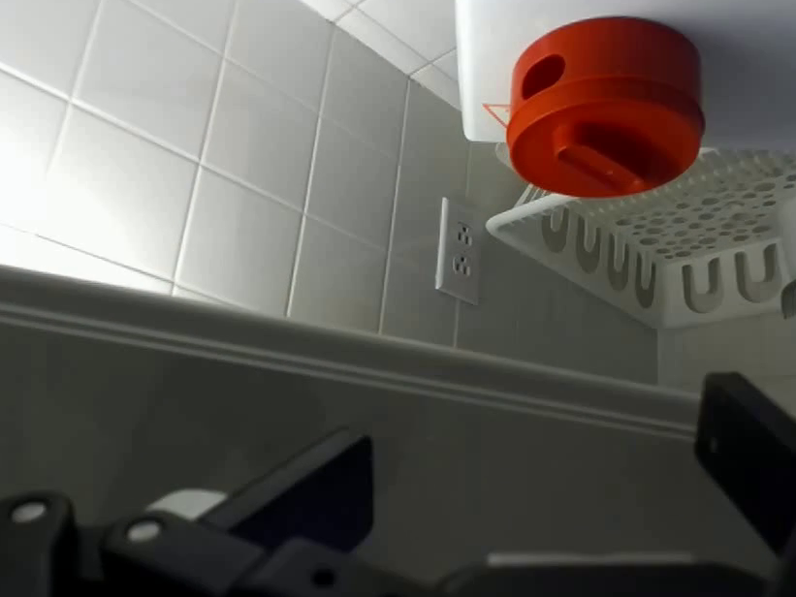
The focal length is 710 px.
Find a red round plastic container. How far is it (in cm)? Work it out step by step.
Pixel: (604, 106)
Edge pixels: (508, 108), (700, 108)
Apparent span = 700 - 508 = 192 px
Actual span ≈ 11.2 cm
Distance = focal length × actual span / apparent span = 710 × 11.2 / 192 = 41.4 cm
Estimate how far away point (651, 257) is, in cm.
106.4
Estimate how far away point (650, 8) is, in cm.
41.1
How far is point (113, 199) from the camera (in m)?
0.555
